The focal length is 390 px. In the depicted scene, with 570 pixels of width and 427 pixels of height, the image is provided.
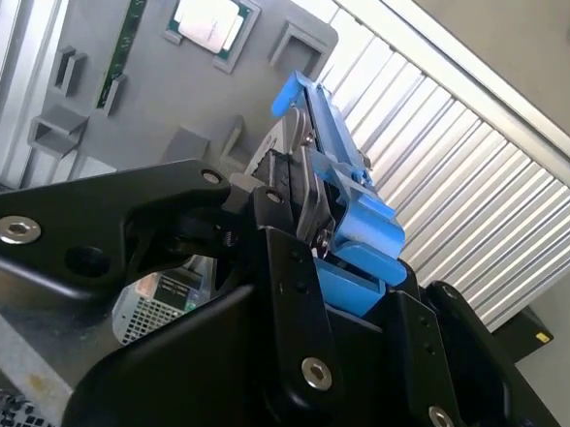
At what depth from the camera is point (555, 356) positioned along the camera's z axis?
1.175 metres

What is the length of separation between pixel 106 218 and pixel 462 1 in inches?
46.90

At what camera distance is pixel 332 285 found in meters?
0.109

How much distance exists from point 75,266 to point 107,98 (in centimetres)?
33.2

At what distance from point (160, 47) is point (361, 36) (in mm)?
186

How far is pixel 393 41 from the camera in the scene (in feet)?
1.165

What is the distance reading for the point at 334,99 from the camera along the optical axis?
1.264 ft

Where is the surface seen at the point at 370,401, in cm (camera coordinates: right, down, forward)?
(1.8, 3.9, 7.9)

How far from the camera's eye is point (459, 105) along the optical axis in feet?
1.295

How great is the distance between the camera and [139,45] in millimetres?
346

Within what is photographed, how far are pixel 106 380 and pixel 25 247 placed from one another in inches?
1.06

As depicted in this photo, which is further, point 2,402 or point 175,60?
point 2,402

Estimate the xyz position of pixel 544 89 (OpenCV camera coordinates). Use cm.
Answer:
(76.8, -36.8, 111.4)

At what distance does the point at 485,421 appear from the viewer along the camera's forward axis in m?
0.090

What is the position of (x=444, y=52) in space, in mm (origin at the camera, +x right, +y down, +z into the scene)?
(152, -153, 359)

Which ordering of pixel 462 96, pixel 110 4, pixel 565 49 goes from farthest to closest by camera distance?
pixel 565 49 > pixel 462 96 > pixel 110 4

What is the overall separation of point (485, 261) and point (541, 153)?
14.8 centimetres

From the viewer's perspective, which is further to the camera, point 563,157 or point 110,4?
point 563,157

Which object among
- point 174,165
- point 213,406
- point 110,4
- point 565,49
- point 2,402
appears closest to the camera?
point 213,406

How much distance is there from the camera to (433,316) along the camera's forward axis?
101 millimetres

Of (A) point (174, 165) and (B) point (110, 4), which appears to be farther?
(B) point (110, 4)

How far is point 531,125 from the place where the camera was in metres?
0.398

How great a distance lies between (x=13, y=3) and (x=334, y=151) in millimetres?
349
